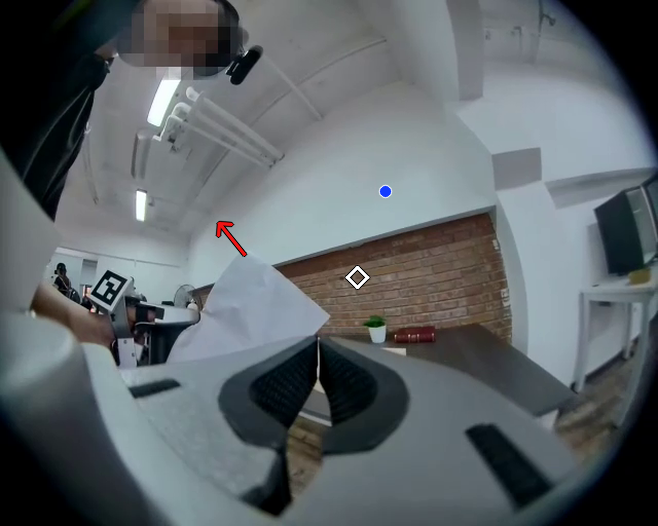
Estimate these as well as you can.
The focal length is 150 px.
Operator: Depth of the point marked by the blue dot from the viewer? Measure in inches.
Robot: 39.6 in or so.
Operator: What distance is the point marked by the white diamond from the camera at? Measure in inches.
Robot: Close to 46.9 in.
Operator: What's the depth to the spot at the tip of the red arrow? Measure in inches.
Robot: I'd say 100.5 in.
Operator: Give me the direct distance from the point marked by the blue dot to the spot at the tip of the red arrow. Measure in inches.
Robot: approx 111.4 in
